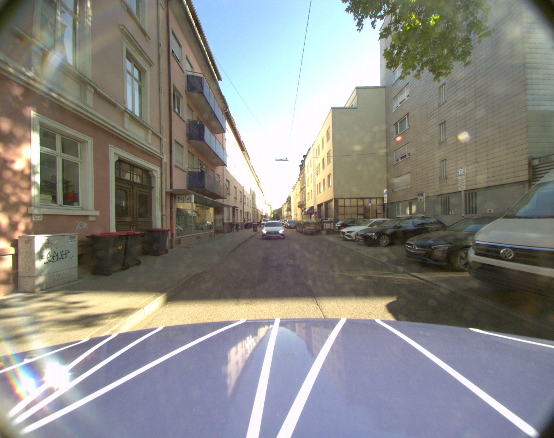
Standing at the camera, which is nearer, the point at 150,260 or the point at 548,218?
the point at 548,218

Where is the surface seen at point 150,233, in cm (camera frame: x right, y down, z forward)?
(-486, 47, 739)

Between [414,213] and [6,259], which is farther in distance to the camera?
[414,213]

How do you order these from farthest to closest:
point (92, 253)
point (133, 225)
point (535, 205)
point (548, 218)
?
point (133, 225) > point (92, 253) > point (535, 205) > point (548, 218)

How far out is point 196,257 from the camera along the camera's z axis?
26.9 feet

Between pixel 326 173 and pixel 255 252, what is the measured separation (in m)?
18.2

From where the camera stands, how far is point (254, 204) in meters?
45.4

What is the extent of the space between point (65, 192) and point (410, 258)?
9.97 metres

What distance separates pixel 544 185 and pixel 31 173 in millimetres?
10370

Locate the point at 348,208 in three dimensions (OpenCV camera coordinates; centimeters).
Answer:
(797, -139, 2194)

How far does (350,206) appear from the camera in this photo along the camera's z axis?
2194cm

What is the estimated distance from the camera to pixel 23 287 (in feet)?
11.9

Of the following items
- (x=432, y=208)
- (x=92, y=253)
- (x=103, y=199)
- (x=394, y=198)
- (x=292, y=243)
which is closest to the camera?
(x=92, y=253)

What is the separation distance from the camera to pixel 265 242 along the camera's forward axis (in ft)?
46.3

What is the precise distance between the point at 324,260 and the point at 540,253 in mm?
5482

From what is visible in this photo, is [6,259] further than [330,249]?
No

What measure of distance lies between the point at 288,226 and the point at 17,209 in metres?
31.0

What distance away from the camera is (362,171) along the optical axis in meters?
21.6

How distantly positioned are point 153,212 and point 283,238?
29.4ft

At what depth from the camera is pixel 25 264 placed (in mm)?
3638

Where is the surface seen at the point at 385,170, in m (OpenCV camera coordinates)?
(11.88, -5.60, 21.58)

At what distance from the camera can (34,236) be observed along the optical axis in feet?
13.4

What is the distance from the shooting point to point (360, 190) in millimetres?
21574
